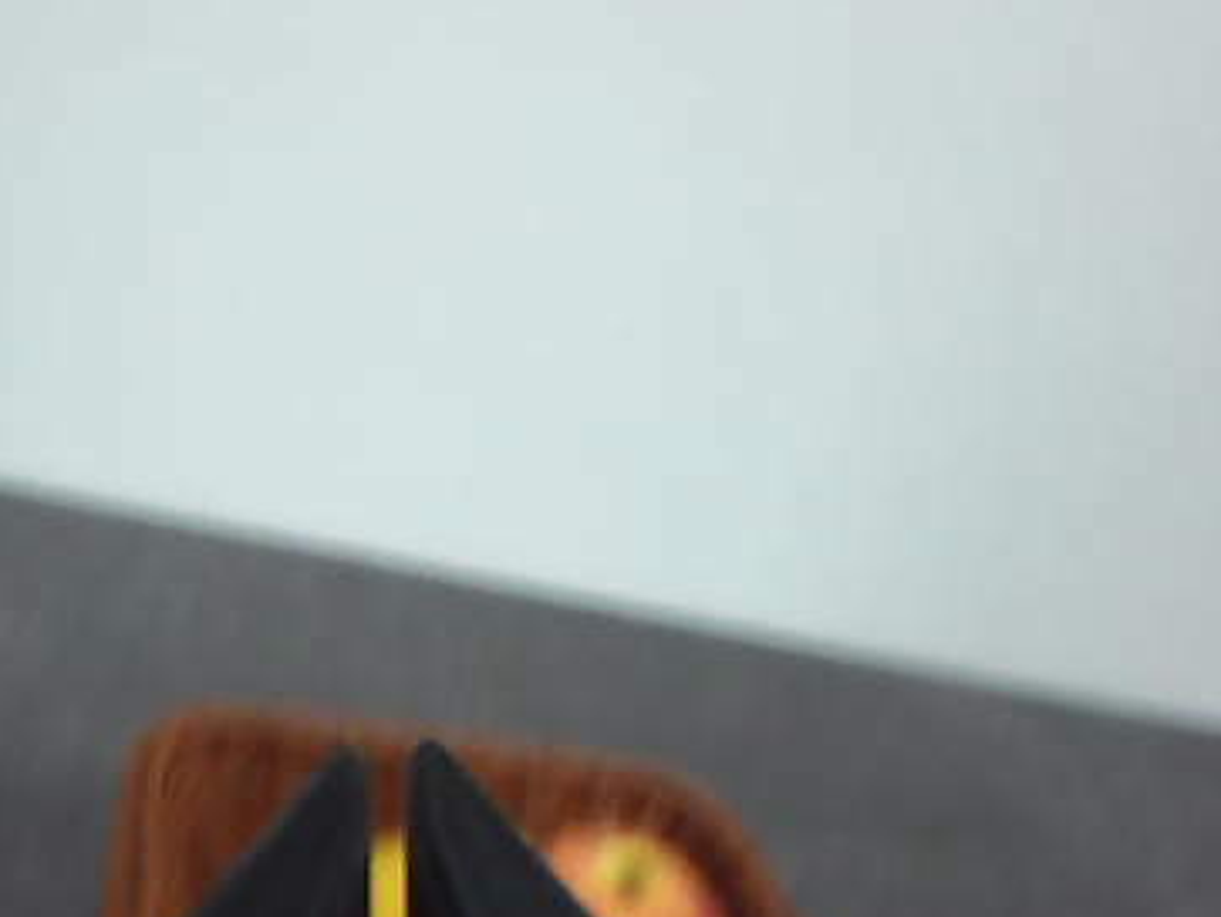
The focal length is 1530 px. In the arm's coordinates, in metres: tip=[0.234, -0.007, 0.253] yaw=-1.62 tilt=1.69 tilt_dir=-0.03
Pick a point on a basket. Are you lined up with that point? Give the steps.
Basket: at (200, 844)
Where the gripper would land if lowered straight down: below the image
Error right in the image ≈ -0.022 m
Error up in the image ≈ 0.297 m
Image right, in the arm's axes = (cos(yaw), sin(yaw)) = (cos(-1.62), sin(-1.62)) = (-0.049, -0.999)
Image up, in the arm's axes = (-sin(yaw), cos(yaw)) = (0.999, -0.049)
Move = error right × image right + error up × image up = -0.022 × (-0.049, -0.999) + 0.297 × (0.999, -0.049) = (0.298, 0.007) m
New position = tip + move = (0.234, -0.007) + (0.298, 0.007) = (0.532, 0.000) m
Distance to move = √(0.298² + 0.007²) = 0.298 m
Lined up (within 0.02 m)? 0.298 ≥ 0.02, so no
